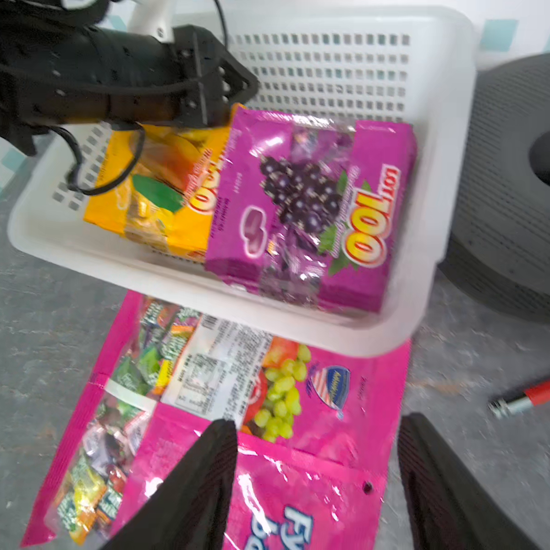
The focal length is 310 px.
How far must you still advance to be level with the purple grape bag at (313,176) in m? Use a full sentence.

The purple grape bag at (313,176) lies ahead of the gripper tips, along the gripper axis, by 0.187 m.

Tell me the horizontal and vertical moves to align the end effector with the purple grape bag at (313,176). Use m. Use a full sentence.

To point right at the purple grape bag at (313,176), I need to shift 0.005 m left and 0.038 m up.

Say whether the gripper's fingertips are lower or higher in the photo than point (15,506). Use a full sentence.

In the photo, the gripper's fingertips appear higher than point (15,506).

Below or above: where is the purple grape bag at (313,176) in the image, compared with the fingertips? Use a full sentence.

The purple grape bag at (313,176) appears above the fingertips in the image.

